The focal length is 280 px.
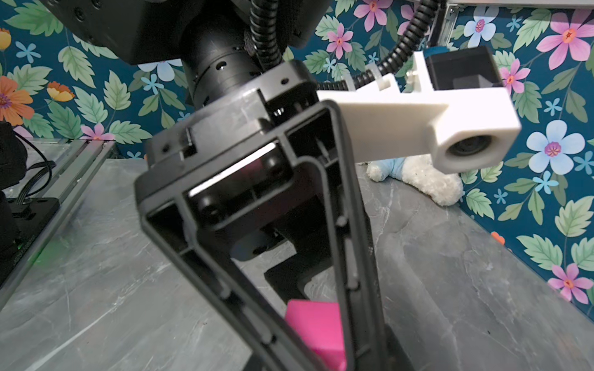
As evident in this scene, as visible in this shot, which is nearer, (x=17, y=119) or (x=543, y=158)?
(x=543, y=158)

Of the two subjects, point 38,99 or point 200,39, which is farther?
point 38,99

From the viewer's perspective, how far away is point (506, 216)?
512 millimetres

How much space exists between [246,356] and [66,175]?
17.51 inches

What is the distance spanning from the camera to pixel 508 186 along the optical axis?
0.51 meters

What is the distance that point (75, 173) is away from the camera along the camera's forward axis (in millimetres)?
521

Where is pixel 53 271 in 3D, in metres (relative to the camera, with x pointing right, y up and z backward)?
(-0.283, -0.094, -0.352)

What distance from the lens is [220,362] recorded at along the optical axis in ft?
0.93

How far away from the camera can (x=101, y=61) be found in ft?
1.82

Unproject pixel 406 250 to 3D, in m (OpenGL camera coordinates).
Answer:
(0.191, -0.104, -0.463)

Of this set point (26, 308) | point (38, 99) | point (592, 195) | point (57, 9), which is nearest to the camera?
point (57, 9)

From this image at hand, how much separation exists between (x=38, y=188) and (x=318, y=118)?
0.56 metres

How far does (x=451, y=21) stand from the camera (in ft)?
2.10

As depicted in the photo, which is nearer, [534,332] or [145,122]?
[534,332]

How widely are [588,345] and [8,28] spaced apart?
3.281 feet

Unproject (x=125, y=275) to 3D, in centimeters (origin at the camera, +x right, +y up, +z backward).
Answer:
(-20.7, -10.2, -35.8)

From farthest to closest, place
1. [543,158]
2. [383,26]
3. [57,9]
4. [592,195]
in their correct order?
[383,26] → [543,158] → [592,195] → [57,9]

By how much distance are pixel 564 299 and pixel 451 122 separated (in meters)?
0.52

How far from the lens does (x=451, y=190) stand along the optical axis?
560mm

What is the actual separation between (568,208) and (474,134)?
0.49 meters

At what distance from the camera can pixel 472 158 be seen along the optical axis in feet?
0.37

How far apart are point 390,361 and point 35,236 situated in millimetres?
478

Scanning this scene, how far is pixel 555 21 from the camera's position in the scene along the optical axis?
43.2 cm
